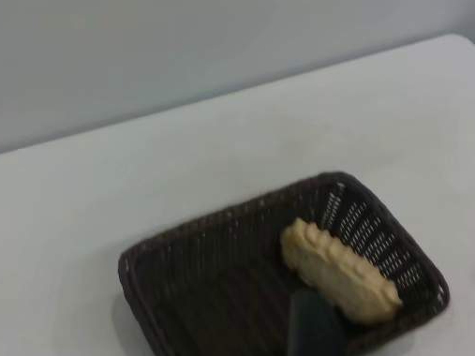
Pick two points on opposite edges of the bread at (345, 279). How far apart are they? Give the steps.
Real span ~ 14.4 cm
Edge pixels: (285, 228), (391, 317)
Apparent span = sqrt((391 - 285)**2 + (317 - 228)**2) = 138 px
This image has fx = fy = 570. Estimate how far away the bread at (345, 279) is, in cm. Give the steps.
Depth = focal length * real span / apparent span = 570 * 14.4 / 138 = 59.5 cm
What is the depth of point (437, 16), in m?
0.993
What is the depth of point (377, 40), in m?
0.969
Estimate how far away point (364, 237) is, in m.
0.648
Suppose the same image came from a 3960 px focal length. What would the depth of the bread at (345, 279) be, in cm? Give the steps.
Depth = focal length * real span / apparent span = 3960 * 14.4 / 138 = 413.2 cm
